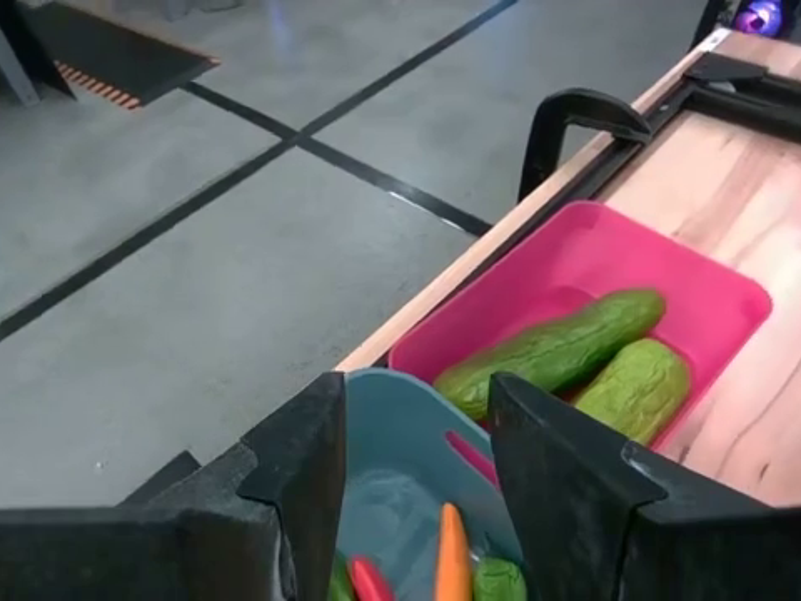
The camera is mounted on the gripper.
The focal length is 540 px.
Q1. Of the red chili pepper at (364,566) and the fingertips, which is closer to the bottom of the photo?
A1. The red chili pepper at (364,566)

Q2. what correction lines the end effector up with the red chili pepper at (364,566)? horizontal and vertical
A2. 0.012 meters left, 0.152 meters down

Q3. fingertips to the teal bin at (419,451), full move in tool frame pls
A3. 0.016 meters right, 0.107 meters down, 0.136 meters forward

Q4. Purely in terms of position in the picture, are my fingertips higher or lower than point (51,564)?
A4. Higher

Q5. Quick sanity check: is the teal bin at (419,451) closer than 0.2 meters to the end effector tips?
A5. Yes

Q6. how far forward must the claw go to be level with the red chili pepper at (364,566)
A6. 0.105 meters

